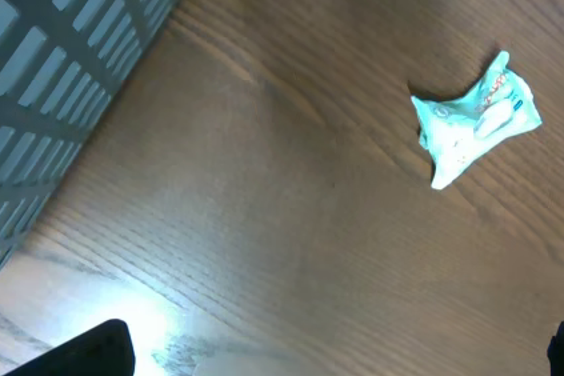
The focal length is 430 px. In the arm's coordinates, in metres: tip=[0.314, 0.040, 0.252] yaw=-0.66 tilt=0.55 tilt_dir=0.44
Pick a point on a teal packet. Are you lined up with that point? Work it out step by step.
Teal packet: pixel (470, 123)
Going straight down, the gripper lands at: (249, 244)
Gap right in the picture ~ 0.177 m
Gap up in the picture ~ 0.102 m
Picture right, in the arm's axes = (cos(yaw), sin(yaw)) = (cos(-0.66), sin(-0.66)) = (0.790, -0.613)
Picture up, in the arm's axes = (-sin(yaw), cos(yaw)) = (0.613, 0.790)
Move = gap right * picture right + gap up * picture up = 0.177 * (0.790, -0.613) + 0.102 * (0.613, 0.790) = (0.202, -0.028) m
New position = tip + move = (0.314, 0.040) + (0.202, -0.028) = (0.516, 0.012) m
Distance to move = sqrt(0.202**2 + (-0.028)**2) = 0.204 m
Lined up (within 0.02 m)? 0.204 >= 0.02, so no
